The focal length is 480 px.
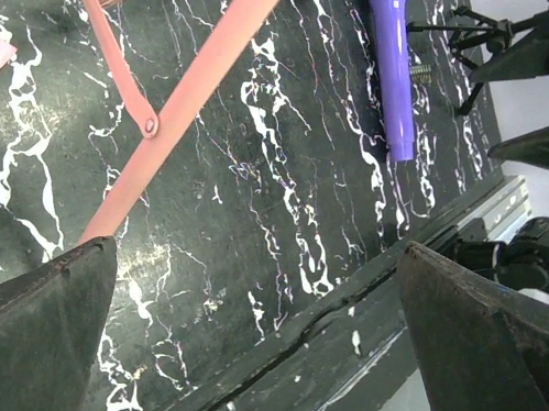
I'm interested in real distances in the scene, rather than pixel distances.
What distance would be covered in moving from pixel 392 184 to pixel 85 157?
36.5cm

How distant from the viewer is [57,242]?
0.30m

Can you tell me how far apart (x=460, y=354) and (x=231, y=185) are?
30.8 cm

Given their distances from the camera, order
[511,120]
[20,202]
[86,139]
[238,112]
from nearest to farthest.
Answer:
[20,202], [86,139], [238,112], [511,120]

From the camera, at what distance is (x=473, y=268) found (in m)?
0.61

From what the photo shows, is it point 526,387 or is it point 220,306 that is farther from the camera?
point 220,306

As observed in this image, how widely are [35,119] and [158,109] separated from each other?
0.295 ft

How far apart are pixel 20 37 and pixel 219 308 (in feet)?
0.78

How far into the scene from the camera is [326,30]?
0.50m

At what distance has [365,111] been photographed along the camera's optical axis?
0.54m

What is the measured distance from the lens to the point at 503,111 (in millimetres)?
803

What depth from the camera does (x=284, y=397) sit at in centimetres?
42.7

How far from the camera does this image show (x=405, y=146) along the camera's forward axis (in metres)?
0.54

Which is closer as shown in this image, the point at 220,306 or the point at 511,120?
the point at 220,306

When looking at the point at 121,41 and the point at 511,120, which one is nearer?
the point at 121,41

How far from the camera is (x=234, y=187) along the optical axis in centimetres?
40.1

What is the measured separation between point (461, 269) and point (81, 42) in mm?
295

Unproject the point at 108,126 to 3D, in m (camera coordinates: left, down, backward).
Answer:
(0.116, -0.055, -0.326)

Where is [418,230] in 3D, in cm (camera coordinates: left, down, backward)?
(-18.0, 3.1, -60.1)

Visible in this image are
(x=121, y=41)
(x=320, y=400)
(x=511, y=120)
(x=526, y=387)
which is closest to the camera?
(x=526, y=387)

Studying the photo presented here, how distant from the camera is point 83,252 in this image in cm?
12.4

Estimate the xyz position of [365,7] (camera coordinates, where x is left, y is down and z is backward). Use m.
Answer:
(-0.107, -0.233, -0.553)

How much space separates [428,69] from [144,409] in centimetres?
52.8
